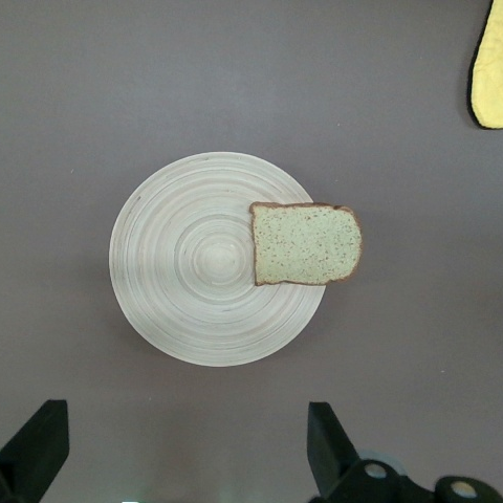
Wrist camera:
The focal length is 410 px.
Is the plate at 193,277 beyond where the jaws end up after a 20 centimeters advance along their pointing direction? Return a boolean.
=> true
